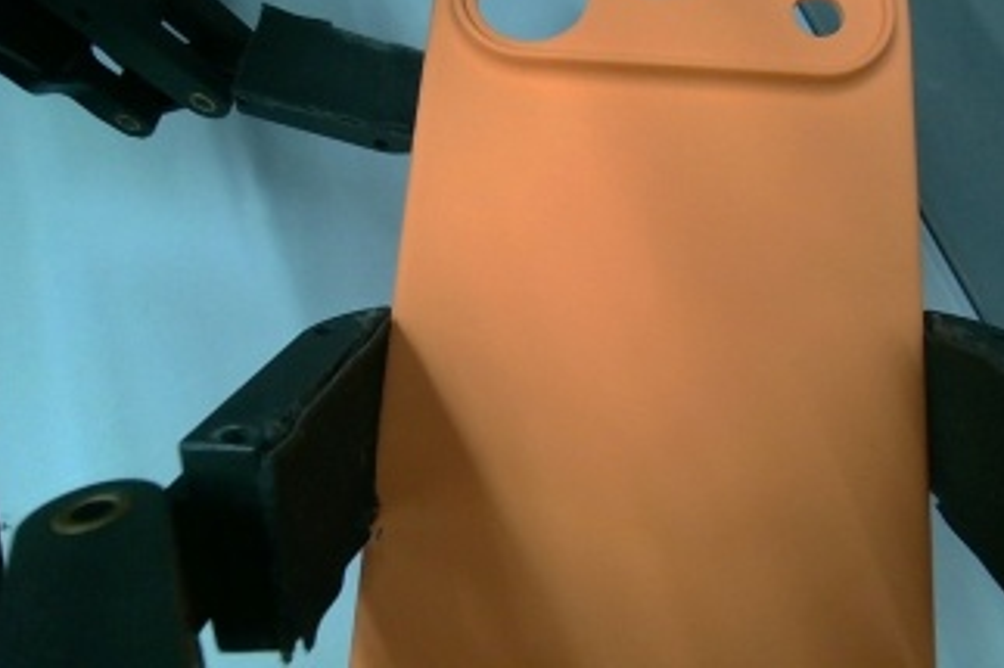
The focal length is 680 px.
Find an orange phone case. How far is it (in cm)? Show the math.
Location: (654, 452)
Opposite edges: (396, 295), (918, 295)
Size in pixels = 918 - 396 = 522 px
Real size ≈ 6.4 cm
Distance from the camera = focal length × real size / size in pixels = 680 × 6.4 / 522 = 8.3 cm
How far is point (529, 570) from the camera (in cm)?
7.6
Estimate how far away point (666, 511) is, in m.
0.078
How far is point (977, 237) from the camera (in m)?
0.164
